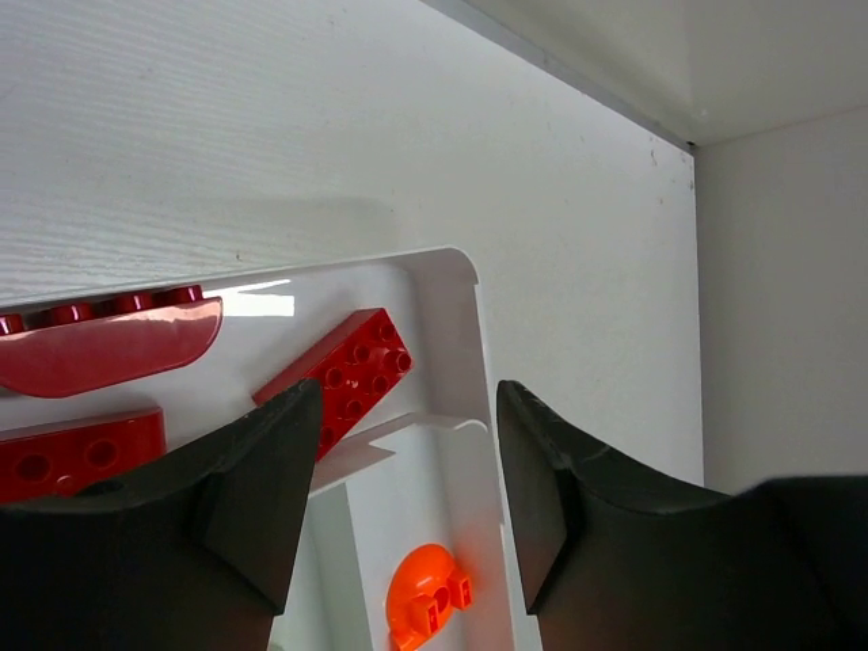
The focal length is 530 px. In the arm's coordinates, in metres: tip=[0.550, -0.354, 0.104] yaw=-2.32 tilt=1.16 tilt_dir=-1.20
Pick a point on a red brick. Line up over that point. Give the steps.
Red brick: pixel (337, 379)
Going straight down, the gripper lands at: (264, 386)
Offset right in the picture ≈ 0.019 m
Offset up in the picture ≈ 0.004 m
Picture right, in the arm's axes = (cos(yaw), sin(yaw)) = (cos(-2.32), sin(-2.32)) = (-0.681, -0.732)
Picture up, in the arm's axes = (-sin(yaw), cos(yaw)) = (0.732, -0.681)
Move = offset right · picture right + offset up · picture up = 0.019 · (-0.681, -0.732) + 0.004 · (0.732, -0.681) = (-0.010, -0.017) m
Target = tip + move = (0.550, -0.354) + (-0.010, -0.017) = (0.540, -0.371) m
Distance to move = √((-0.010)² + (-0.017)²) = 0.01972 m
Lined up before the move (within 0.02 m)? 0.01972 < 0.02, so yes
